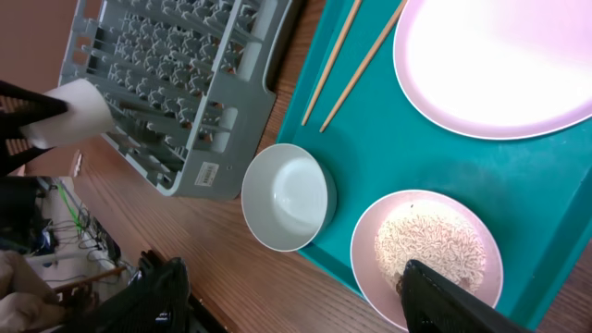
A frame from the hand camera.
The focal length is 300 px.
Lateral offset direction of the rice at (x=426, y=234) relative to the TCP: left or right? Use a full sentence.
To grasp the rice at (x=426, y=234), the jaws have to slide right.
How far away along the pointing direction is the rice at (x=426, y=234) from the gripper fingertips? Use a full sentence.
The along-axis distance from the fingertips to the rice at (x=426, y=234) works out to 15.8 cm.
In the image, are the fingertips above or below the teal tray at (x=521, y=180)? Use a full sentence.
In the image, the fingertips are below the teal tray at (x=521, y=180).
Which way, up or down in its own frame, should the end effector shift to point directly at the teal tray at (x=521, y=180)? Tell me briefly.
You'd move down.
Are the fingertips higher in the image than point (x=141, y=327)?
Yes.
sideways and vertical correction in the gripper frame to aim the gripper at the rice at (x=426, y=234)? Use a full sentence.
The gripper should go 12.5 cm to the right and 10.5 cm down.
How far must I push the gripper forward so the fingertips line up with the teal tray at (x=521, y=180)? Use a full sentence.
The remaining forward travel before the fingers are even with the teal tray at (x=521, y=180) is 15.1 cm.
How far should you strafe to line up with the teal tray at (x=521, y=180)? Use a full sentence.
Measured left/right from the fingertips, the teal tray at (x=521, y=180) sits 19.0 cm to the right.
